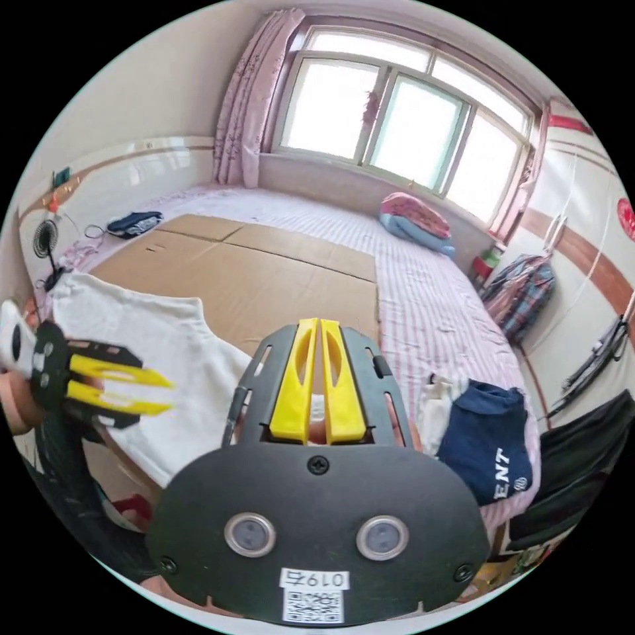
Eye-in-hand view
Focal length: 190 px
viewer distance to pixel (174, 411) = 0.332 m
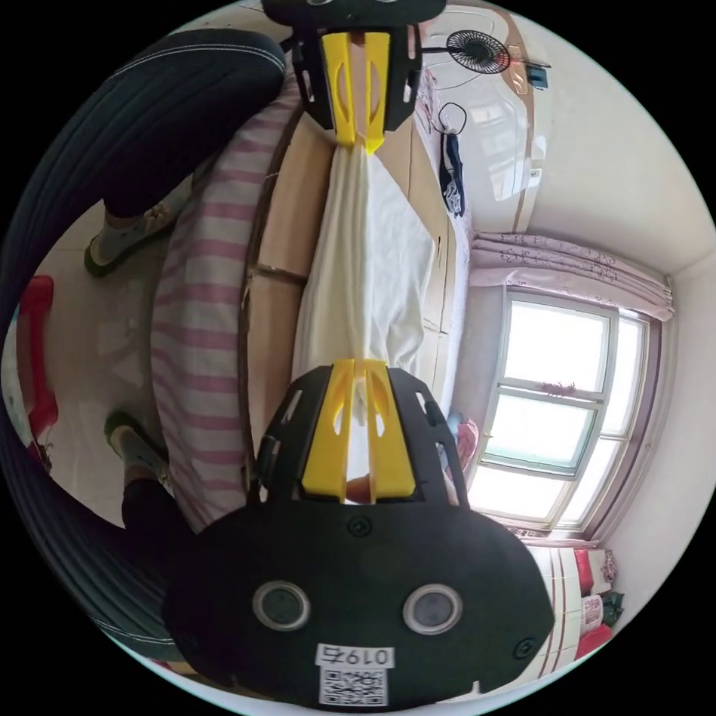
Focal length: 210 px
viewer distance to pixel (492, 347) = 2.660 m
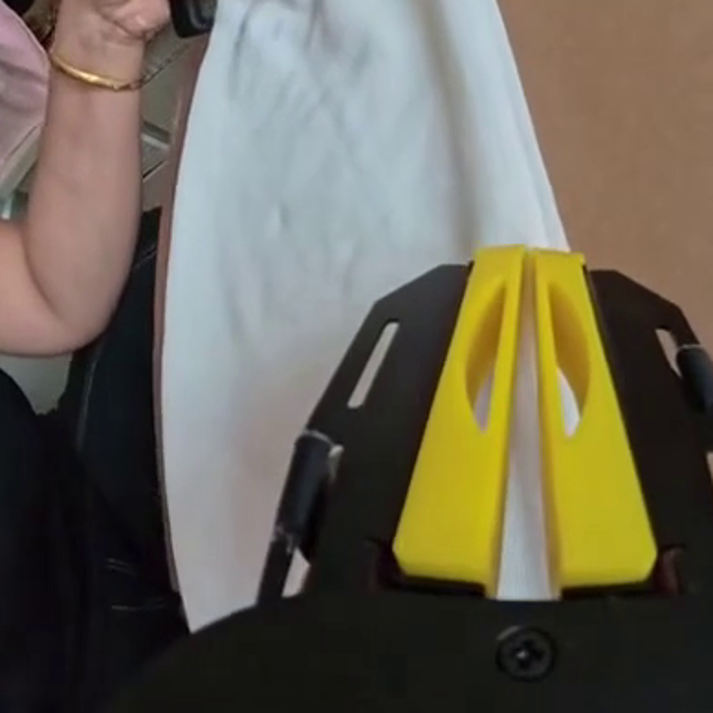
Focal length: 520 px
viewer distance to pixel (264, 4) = 0.440 m
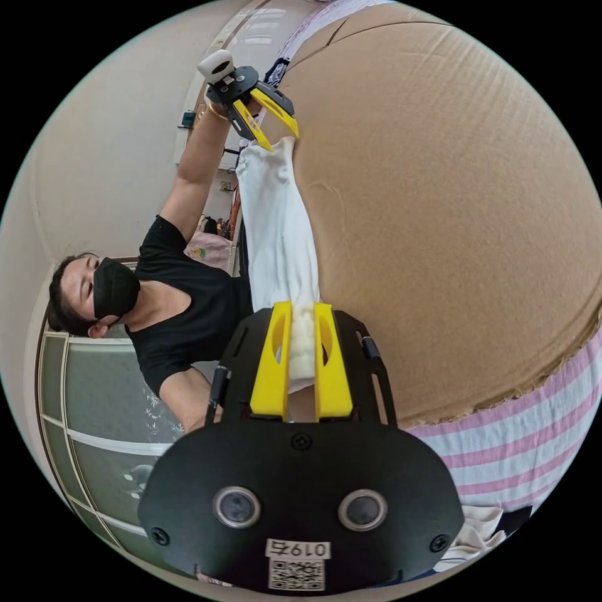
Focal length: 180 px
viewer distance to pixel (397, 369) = 0.140 m
